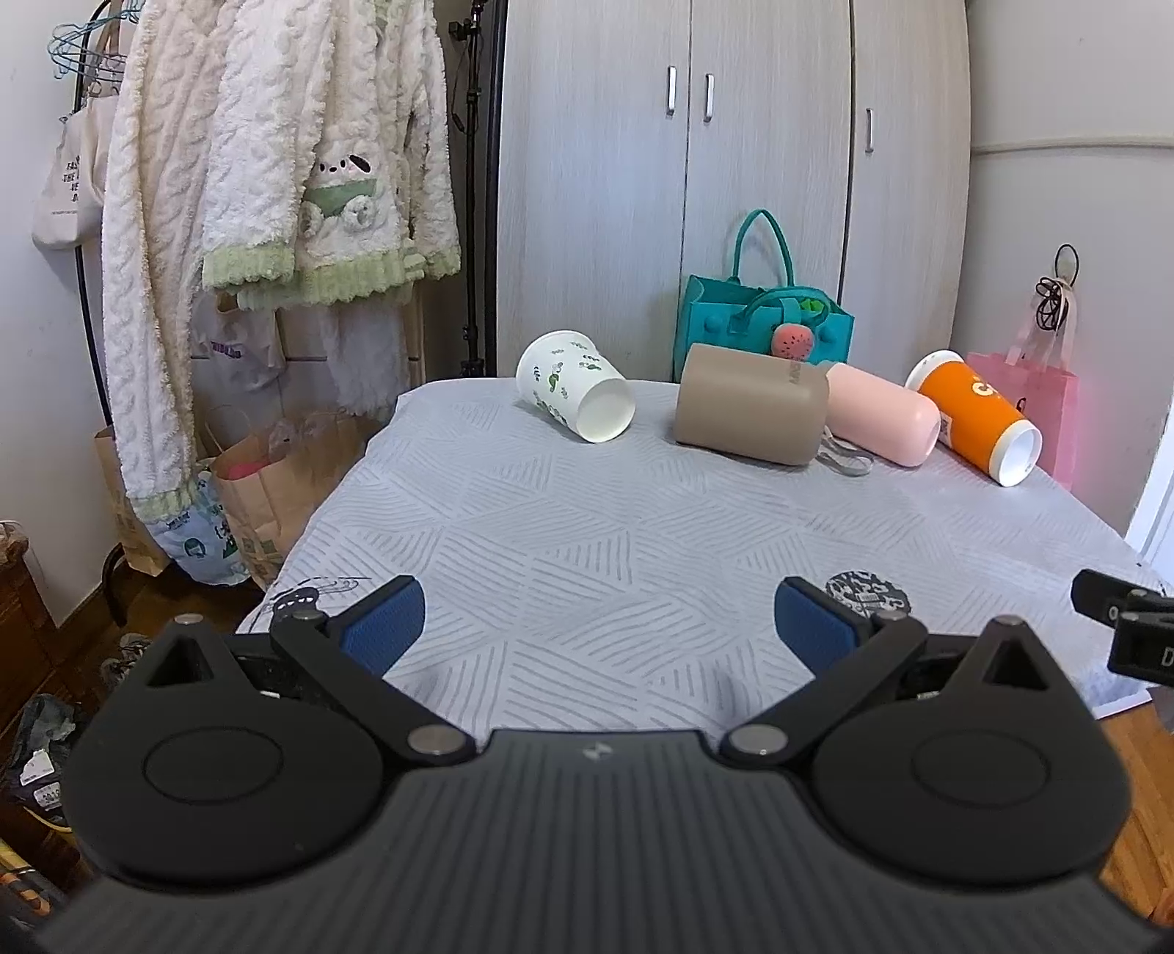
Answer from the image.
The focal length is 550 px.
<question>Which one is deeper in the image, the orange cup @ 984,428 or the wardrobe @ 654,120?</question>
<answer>The wardrobe</answer>
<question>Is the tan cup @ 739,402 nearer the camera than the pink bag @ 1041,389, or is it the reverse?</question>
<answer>The tan cup</answer>
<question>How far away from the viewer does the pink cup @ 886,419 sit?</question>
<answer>Around 39.0 cm</answer>
